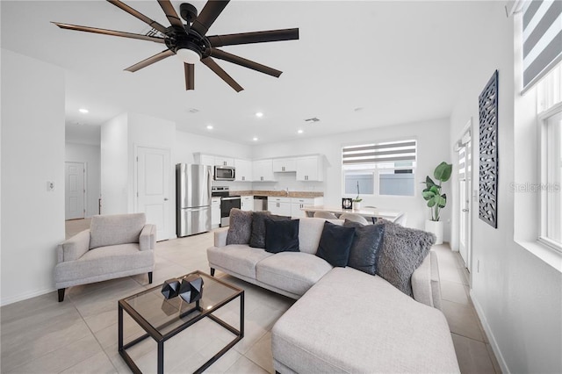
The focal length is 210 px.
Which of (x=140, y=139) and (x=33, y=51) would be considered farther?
(x=140, y=139)

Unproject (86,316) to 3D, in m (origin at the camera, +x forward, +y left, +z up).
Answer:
(1.99, 1.82, -1.21)

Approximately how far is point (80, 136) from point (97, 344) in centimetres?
692

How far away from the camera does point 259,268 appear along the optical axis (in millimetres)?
2250

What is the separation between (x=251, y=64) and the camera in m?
1.73

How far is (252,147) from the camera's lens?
7.64 m

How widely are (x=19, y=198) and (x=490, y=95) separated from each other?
4.69 m

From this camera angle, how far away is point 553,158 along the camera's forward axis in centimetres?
116

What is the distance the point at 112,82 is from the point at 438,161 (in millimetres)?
5949

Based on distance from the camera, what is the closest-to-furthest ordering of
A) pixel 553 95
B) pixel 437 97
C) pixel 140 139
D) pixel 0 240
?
pixel 553 95, pixel 0 240, pixel 437 97, pixel 140 139

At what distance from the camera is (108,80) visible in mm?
2857

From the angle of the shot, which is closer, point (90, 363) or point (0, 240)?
point (90, 363)

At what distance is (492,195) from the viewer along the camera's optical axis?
174cm

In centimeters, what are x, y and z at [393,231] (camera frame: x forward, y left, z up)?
(200, -106, -42)

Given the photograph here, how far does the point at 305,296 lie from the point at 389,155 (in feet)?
15.2

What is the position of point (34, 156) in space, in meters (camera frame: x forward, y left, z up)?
(2.40, 2.78, 0.34)

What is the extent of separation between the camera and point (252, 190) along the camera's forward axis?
7.48 m

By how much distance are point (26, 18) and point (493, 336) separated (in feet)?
15.0

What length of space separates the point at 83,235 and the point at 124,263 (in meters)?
0.65

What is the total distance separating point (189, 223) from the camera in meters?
5.02

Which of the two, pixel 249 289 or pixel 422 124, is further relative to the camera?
pixel 422 124

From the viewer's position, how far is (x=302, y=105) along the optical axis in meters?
3.77

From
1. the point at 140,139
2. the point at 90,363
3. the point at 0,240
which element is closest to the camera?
the point at 90,363
